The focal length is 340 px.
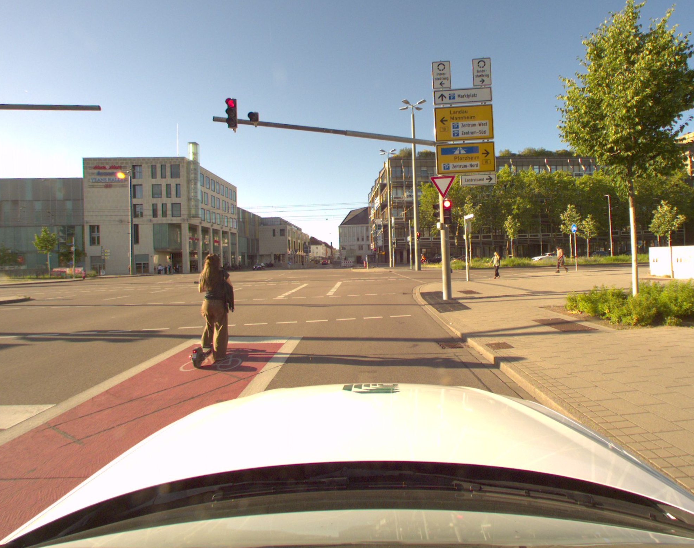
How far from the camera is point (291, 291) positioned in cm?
1544

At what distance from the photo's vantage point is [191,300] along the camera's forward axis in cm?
1315

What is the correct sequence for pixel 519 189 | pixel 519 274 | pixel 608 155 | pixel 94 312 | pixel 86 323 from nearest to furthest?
pixel 608 155 < pixel 86 323 < pixel 94 312 < pixel 519 274 < pixel 519 189

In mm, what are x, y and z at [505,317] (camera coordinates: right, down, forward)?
(3574, 957, 7457)

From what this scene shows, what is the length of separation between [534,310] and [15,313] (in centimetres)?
1458

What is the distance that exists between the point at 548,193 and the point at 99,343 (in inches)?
2586

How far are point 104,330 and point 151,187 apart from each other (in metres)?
64.8

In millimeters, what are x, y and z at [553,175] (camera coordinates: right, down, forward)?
(36096, -16937, 56229)

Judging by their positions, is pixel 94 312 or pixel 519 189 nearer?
pixel 94 312

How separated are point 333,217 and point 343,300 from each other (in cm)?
2621

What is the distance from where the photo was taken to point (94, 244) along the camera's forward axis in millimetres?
63275

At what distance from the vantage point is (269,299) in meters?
12.7

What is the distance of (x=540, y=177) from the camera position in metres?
52.5

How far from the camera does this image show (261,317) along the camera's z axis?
9.02m

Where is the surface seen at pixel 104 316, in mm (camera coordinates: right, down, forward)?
(-6473, 1113, 9612)

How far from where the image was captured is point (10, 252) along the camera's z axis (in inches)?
2462

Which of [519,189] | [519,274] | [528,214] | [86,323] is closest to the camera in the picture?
[86,323]

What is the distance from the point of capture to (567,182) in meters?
53.8

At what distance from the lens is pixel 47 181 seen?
205ft

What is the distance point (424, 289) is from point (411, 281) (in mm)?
5193

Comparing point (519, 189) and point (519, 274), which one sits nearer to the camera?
point (519, 274)

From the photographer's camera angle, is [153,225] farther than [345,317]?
Yes

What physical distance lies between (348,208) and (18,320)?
30.0 meters
